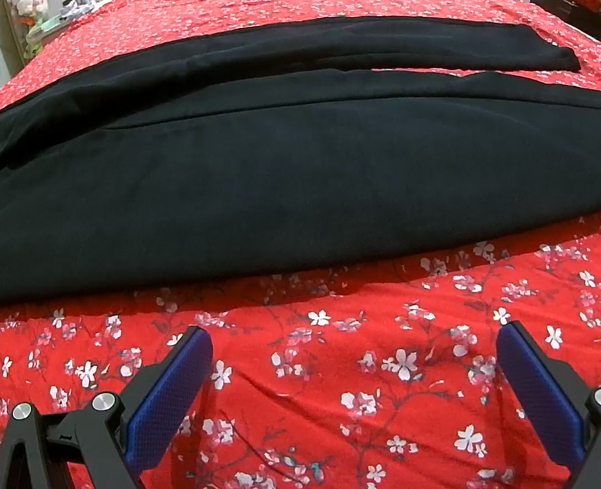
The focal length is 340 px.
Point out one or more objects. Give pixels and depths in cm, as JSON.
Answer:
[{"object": "pants", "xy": [256, 178], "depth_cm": 16.6}]

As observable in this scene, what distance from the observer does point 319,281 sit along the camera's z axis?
14.3cm

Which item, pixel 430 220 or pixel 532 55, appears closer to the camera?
pixel 430 220

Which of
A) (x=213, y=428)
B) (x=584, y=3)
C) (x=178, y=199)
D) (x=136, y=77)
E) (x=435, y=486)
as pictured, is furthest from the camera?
(x=584, y=3)

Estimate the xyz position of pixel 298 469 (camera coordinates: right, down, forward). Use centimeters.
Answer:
(-0.4, 7.2, 9.4)

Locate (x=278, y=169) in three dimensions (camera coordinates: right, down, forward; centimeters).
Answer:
(-1.1, -3.7, 16.9)

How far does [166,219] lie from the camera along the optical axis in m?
0.160

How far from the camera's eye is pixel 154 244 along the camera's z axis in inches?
6.03

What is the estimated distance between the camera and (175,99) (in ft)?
0.839

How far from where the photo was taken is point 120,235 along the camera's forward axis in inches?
6.30

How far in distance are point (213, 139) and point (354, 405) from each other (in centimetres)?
16.7

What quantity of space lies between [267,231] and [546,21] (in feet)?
2.029

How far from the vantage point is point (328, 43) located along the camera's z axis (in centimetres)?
26.9

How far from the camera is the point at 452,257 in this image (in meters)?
0.140

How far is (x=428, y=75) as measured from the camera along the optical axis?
0.774 feet

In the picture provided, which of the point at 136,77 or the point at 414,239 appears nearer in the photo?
the point at 414,239

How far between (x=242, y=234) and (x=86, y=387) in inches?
4.22

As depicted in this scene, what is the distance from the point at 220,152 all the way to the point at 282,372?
0.420ft
